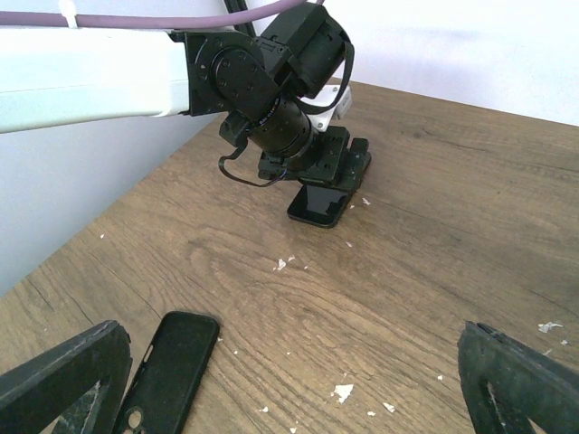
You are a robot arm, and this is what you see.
Work out how far point 394,383 is from the camera's viewpoint.
32.4cm
Point 304,369 vs point 177,81: is the first one nearer the camera? True or false?
False
If I'm looking through this camera, how far away is point 46,193?
59.1cm
Figure out whether point 274,125 or point 175,376 is nearer the camera.
Point 274,125
Estimate, in the real 3D scene, the distance from point 177,81 to point 175,376.
30.3cm
Point 274,125 from point 394,383, distance?
26.1cm
Where along the depth axis is point 112,283, counting from the camera?
49.6cm
